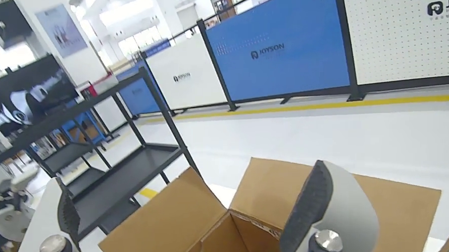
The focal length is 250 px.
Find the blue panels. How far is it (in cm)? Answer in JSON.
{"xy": [279, 42], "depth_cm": 244.7}
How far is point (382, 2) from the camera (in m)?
1.697
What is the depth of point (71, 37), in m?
3.258
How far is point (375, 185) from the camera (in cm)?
33.3
